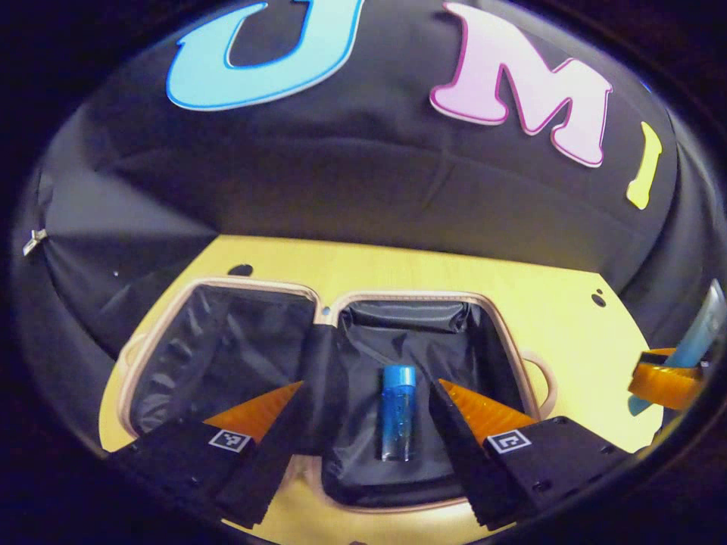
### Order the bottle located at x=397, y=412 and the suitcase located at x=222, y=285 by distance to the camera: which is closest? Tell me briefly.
The bottle, it seems.

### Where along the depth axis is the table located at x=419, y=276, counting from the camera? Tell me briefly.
19.0 inches, roughly.

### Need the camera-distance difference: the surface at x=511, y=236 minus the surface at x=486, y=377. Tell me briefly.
7.6 inches, approximately.

